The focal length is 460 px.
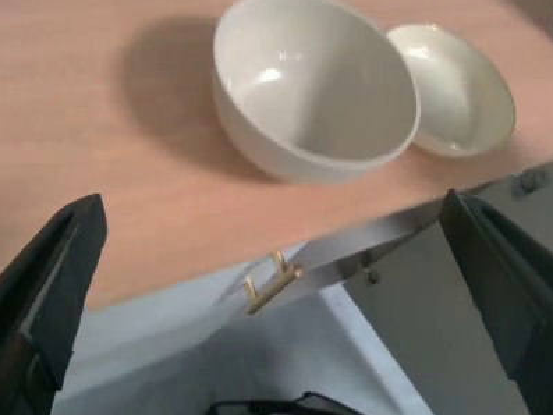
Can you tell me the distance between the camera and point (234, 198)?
0.976 ft

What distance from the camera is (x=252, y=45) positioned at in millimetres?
327

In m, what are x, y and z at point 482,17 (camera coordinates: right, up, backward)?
(0.235, 0.218, -0.546)

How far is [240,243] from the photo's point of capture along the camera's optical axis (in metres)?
0.283

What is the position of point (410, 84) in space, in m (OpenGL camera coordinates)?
(0.091, 0.085, -0.324)

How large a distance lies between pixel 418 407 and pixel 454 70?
0.997m

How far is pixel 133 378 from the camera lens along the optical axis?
931mm

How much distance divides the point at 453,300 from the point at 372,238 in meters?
0.187

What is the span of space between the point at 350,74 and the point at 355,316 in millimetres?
942

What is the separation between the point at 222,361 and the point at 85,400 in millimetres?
302

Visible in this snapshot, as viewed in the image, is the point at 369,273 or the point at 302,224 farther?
the point at 369,273

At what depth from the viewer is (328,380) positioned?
110.7cm

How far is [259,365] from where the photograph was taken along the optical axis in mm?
1052

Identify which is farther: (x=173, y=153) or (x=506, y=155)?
(x=506, y=155)

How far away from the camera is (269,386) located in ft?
3.421

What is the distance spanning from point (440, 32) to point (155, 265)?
0.355 metres

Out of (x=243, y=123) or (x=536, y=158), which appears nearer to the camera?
(x=243, y=123)

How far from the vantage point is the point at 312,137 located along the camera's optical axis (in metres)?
0.348

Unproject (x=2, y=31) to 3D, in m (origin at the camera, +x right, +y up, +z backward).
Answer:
(-0.184, 0.118, -0.294)

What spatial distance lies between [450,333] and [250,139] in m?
0.730

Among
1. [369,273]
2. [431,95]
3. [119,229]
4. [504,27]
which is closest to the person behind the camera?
[119,229]

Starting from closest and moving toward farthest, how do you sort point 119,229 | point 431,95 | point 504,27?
point 119,229 → point 431,95 → point 504,27

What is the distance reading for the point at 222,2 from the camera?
0.389 metres
